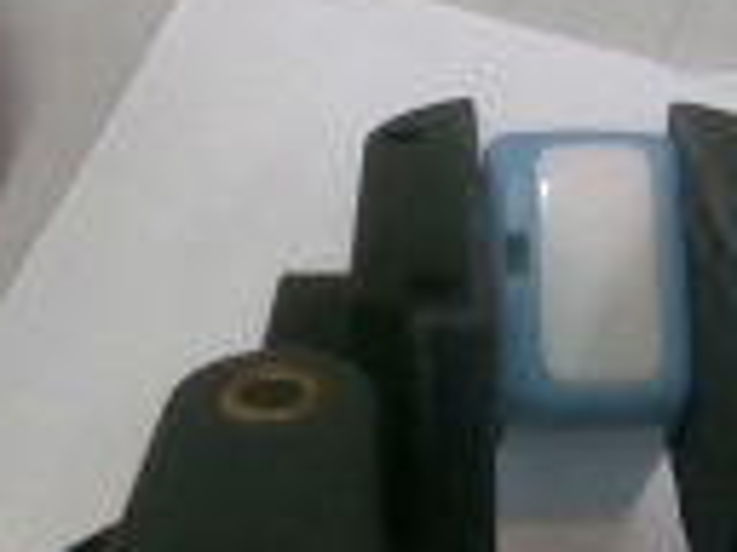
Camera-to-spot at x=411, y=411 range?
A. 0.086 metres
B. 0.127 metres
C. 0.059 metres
A
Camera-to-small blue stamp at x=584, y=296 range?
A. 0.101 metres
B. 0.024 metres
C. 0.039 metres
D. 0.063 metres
A
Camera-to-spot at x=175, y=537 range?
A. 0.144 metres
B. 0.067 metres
B
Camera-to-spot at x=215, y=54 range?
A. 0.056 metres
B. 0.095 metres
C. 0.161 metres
C
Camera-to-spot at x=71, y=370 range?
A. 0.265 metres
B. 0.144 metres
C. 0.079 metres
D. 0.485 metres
B
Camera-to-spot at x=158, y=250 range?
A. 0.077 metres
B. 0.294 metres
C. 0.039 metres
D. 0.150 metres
D
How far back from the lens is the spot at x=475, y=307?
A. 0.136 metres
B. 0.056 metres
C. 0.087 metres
C
